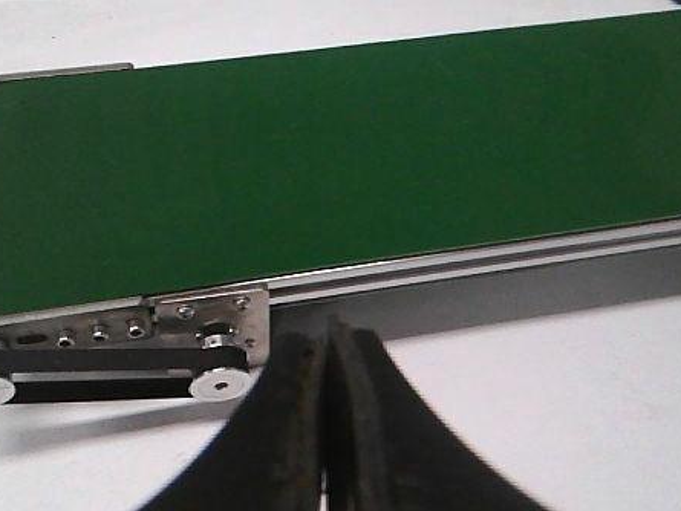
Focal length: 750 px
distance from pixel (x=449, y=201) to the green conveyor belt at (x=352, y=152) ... 5.5 cm.
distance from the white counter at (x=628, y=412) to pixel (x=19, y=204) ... 30.5 cm.
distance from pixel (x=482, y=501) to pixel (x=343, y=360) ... 3.8 cm.
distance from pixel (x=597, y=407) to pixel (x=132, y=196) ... 24.5 cm.
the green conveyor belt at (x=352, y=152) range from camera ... 37.2 cm.
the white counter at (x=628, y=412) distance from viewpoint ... 37.2 cm.
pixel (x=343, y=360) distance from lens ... 10.9 cm.
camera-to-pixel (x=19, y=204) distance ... 34.4 cm.
